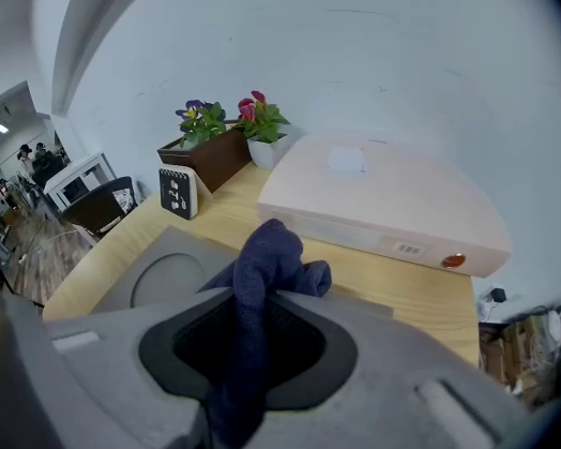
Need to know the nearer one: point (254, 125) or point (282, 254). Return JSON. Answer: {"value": "point (282, 254)"}
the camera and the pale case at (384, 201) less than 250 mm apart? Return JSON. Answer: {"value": true}
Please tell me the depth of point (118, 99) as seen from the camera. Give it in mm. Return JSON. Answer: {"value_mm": 378}
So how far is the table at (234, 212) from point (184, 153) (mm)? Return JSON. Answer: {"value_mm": 136}
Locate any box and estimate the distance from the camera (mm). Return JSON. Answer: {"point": [165, 272], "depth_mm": 130}
